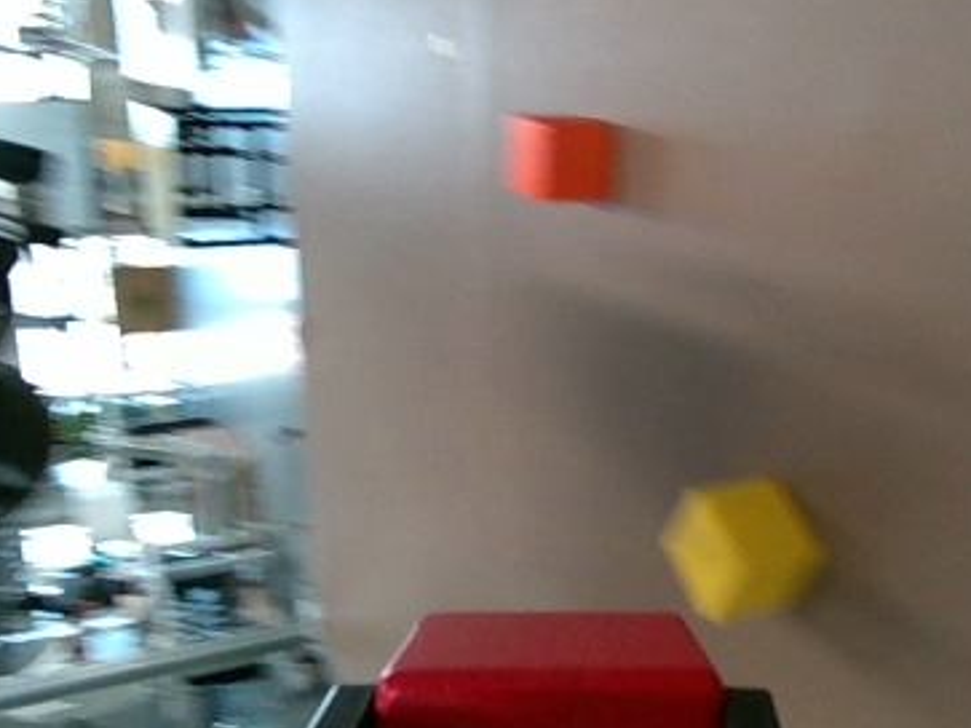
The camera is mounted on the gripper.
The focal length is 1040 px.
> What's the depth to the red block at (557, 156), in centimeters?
Maybe 64.2 centimeters.
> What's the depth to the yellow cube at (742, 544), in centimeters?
Maybe 50.2 centimeters.
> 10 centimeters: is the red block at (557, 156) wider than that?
nope
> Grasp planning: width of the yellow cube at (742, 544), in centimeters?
Just about 6.9 centimeters.
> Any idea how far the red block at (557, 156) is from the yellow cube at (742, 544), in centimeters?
approx 27.6 centimeters
